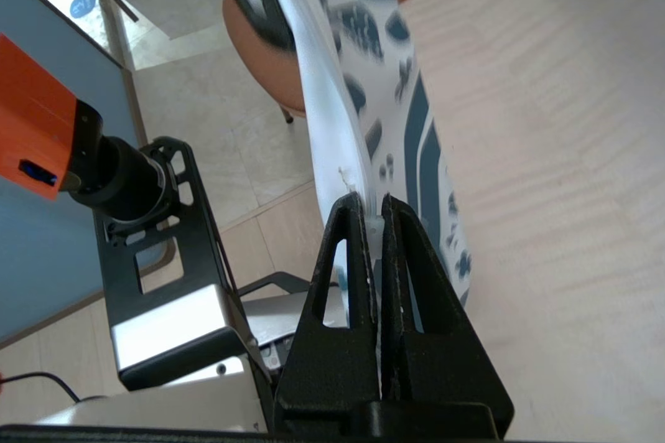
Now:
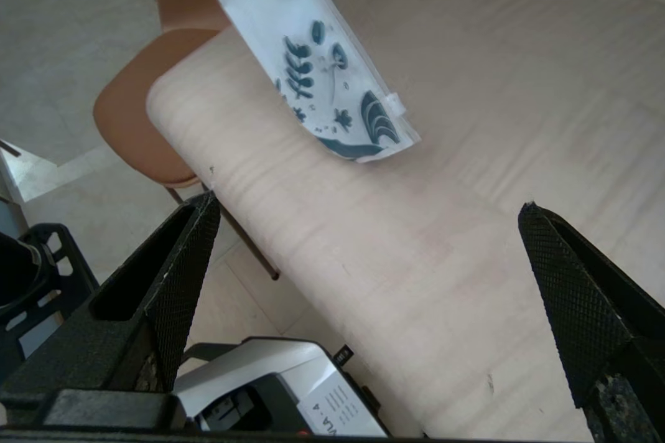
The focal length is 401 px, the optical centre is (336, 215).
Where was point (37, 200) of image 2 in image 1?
[147, 71]
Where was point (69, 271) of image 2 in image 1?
[189, 200]
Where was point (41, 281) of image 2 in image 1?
[164, 206]
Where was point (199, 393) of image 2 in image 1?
[276, 323]
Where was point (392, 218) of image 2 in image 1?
[652, 343]
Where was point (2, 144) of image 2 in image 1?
[122, 4]
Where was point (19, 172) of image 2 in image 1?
[134, 37]
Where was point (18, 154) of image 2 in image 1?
[136, 19]
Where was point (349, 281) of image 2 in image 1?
[571, 409]
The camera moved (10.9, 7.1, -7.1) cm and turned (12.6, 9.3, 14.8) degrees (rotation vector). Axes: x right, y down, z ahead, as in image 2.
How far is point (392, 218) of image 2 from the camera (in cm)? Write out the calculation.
Match in image 1: (652, 343)
Lens distortion: too large to triangulate
Depth ≈ 28.6 cm
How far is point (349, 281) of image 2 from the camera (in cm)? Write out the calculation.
Match in image 1: (571, 409)
Lens distortion: small
Corrected for the turn = (571, 409) rotated by (-12.6, -9.3, -14.8) degrees = (565, 442)
Shift in x = 565 − 349 = 216 px
Pixels from centre = 565 − 336 = 229 px
Depth = (focal length × move right − pixels from centre × move ahead) / shift = (401 × 10.9 − 229 × (-7.1)) / 216 = (4370.9 − (-1625.9)) / 216 = 5996.8 / 216 = 27.8 cm
